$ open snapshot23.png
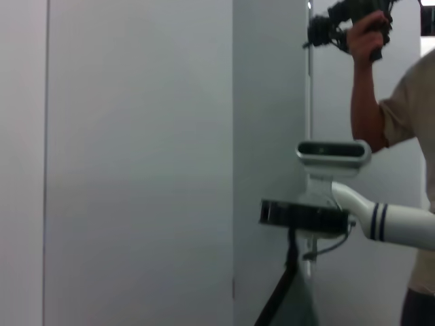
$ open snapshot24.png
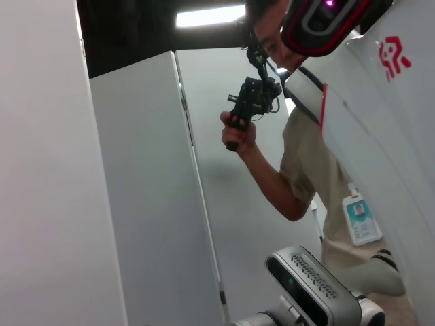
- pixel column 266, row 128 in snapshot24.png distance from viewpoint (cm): 137.5
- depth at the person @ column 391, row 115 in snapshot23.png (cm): 95.8
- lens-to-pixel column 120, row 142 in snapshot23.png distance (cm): 82.7
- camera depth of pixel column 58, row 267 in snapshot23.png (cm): 81.4
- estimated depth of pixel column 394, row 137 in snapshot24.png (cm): 32.8
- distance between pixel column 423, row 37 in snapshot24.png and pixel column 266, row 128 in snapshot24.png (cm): 111.6
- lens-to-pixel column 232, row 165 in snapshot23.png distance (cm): 83.9
